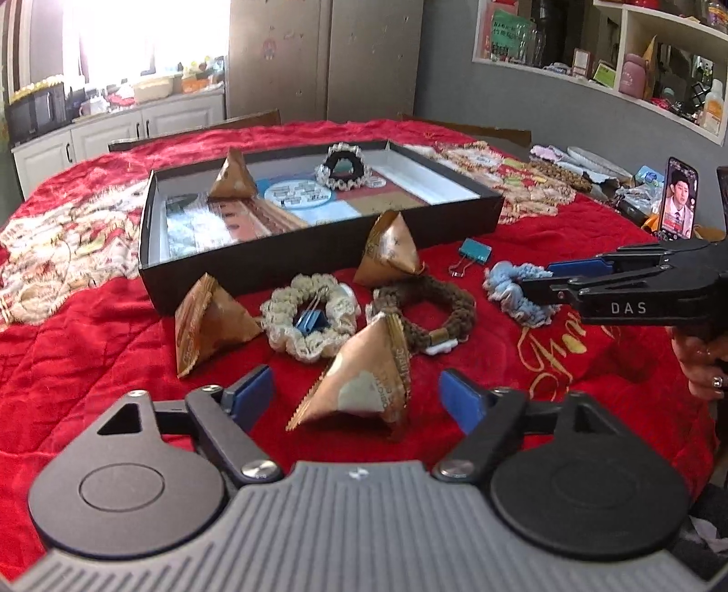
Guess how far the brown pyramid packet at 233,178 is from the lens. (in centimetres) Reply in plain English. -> The distance between the lens and the brown pyramid packet at 233,178 is 31.6 centimeters.
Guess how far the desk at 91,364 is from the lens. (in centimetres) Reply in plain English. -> The distance between the lens and the desk at 91,364 is 15.9 centimeters.
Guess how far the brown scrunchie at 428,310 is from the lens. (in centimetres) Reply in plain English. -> The distance between the lens and the brown scrunchie at 428,310 is 22.0 centimeters.
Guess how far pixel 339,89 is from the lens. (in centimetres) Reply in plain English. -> The distance between the lens and pixel 339,89 is 135.7 centimeters.
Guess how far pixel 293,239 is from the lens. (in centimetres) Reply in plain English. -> The distance between the lens and pixel 293,239 is 21.9 centimeters.
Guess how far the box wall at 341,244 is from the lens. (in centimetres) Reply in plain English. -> The distance between the lens and the box wall at 341,244 is 24.1 centimeters.
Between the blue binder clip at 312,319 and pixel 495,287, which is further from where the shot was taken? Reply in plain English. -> Comparing how far pixel 495,287 and the blue binder clip at 312,319 are from the camera, the farther is pixel 495,287.
